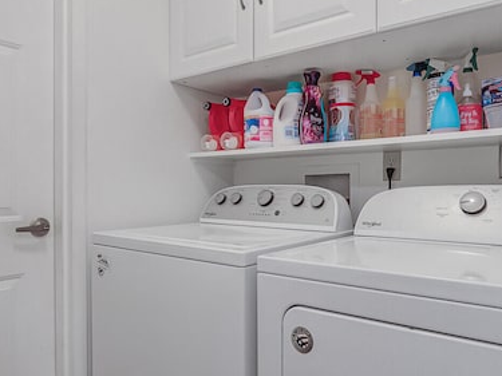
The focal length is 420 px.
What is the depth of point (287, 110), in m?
1.72
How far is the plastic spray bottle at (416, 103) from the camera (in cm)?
155.7
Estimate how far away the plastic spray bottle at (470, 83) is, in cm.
141.8
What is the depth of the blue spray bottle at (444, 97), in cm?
138.4
